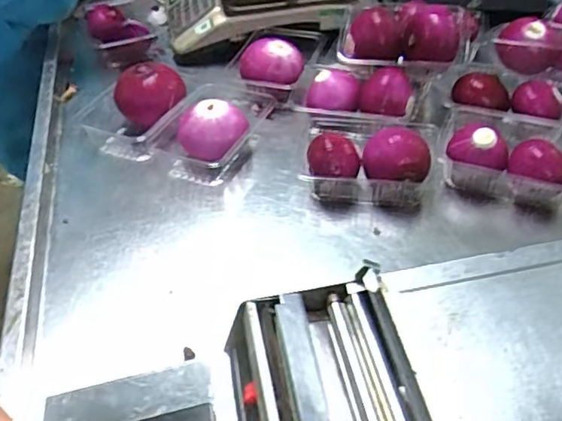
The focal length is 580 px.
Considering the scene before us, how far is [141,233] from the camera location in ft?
2.372

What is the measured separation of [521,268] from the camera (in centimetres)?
43.8

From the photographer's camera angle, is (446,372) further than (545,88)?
No

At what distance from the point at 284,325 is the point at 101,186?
472 mm

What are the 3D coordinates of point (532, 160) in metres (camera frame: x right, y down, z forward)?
(0.316, -0.063, 0.728)

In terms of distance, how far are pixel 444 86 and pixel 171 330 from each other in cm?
57.6

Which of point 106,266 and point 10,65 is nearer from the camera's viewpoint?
point 106,266

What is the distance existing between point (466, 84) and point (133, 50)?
1.790 feet

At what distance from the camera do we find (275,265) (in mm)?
685

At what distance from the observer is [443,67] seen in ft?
2.756

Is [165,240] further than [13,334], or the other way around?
[165,240]

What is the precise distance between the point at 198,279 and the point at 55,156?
0.313 meters

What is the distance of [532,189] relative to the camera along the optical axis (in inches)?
28.28

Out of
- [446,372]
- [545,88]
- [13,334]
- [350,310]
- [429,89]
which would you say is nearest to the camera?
[446,372]

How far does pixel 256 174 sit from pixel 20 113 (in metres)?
0.571

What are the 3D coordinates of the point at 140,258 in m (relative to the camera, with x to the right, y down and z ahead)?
(-0.168, 0.058, 0.692)

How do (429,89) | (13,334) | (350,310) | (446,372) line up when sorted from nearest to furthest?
(446,372) < (350,310) < (13,334) < (429,89)

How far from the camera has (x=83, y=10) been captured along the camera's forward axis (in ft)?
3.430

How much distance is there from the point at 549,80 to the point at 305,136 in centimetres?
35.7

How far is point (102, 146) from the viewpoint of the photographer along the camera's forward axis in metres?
0.841

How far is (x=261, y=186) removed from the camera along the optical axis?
0.782m

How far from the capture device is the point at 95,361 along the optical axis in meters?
0.604

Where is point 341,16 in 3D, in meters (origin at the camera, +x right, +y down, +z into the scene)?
(0.109, -0.348, 1.040)
